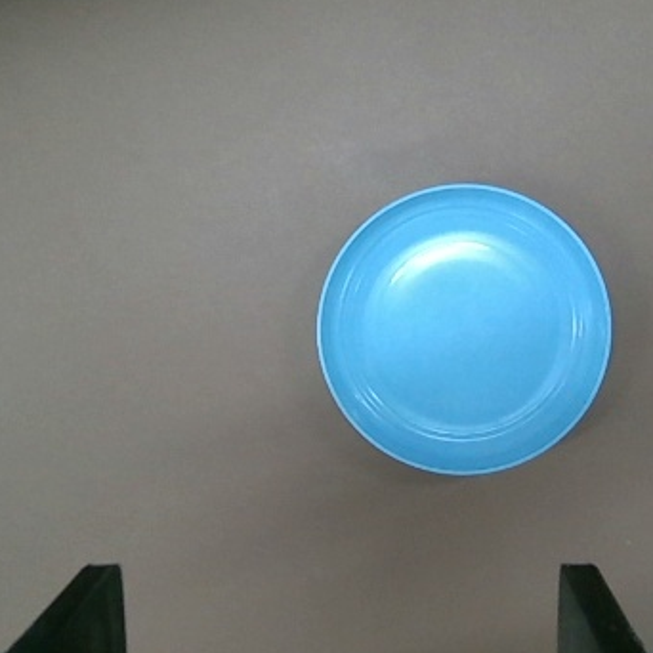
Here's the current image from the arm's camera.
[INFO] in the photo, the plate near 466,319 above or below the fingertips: Above
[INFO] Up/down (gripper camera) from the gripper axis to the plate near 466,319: Up
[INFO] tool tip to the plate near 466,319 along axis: 35.8 cm
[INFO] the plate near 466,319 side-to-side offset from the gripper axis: 6.4 cm right
